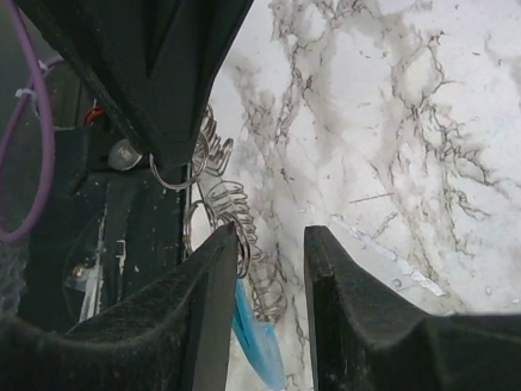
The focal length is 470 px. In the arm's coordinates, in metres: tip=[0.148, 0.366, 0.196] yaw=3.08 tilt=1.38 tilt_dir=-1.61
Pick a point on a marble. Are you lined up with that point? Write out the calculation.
Marble: at (441, 90)
Going straight down, the gripper lands at: (318, 334)
Gap right in the image ≈ 0.108 m
Gap up in the image ≈ 0.184 m
Image right, in the arm's axes = (cos(yaw), sin(yaw)) = (cos(3.08), sin(3.08)) = (-0.998, 0.062)
Image up, in the arm's axes = (-sin(yaw), cos(yaw)) = (-0.062, -0.998)
Move = gap right × image right + gap up × image up = 0.108 × (-0.998, 0.062) + 0.184 × (-0.062, -0.998) = (-0.119, -0.177) m
New position = tip + move = (0.148, 0.366) + (-0.119, -0.177) = (0.029, 0.189) m
Distance to move = √((-0.119)² + (-0.177)²) = 0.213 m
Lined up (within 0.02 m)? 0.213 ≥ 0.02, so no
